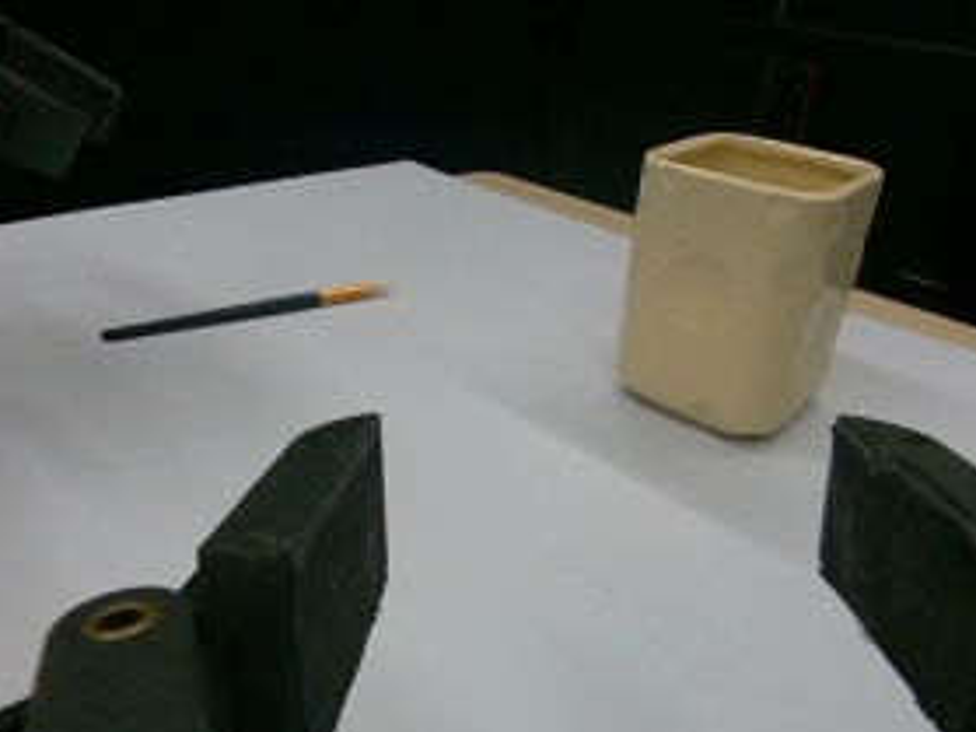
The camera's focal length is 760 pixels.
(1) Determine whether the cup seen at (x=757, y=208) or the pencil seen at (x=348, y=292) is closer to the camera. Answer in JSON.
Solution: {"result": "cup"}
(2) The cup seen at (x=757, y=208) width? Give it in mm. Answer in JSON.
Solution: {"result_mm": 93}
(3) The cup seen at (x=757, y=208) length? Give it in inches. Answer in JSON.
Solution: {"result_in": 5.2}
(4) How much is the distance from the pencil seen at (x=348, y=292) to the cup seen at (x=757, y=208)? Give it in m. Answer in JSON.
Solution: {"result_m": 0.243}
